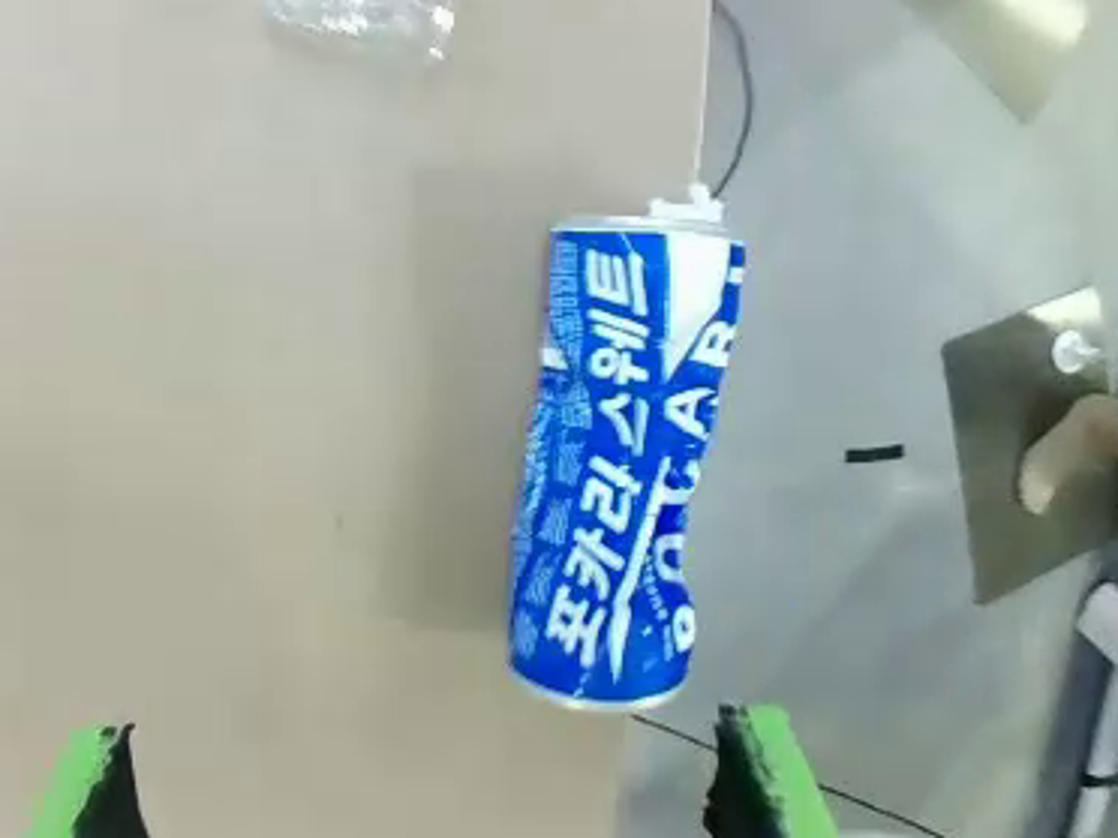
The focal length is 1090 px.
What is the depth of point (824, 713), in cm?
137.6
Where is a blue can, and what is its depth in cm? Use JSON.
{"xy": [632, 464], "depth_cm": 26.9}
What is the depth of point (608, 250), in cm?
25.8
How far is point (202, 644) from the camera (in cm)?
31.2
